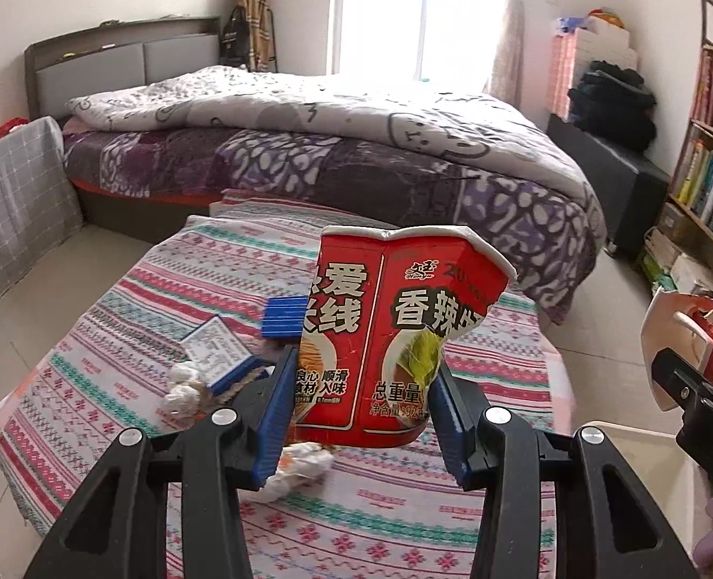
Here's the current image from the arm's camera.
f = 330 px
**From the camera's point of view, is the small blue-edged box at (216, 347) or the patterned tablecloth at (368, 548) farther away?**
The small blue-edged box

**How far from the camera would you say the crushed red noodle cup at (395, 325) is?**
10.9 cm

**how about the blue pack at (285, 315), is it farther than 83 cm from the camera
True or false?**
False

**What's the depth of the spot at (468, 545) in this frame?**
19.7 cm

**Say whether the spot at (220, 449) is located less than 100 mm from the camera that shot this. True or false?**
True

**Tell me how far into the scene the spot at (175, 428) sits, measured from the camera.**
26.3 cm

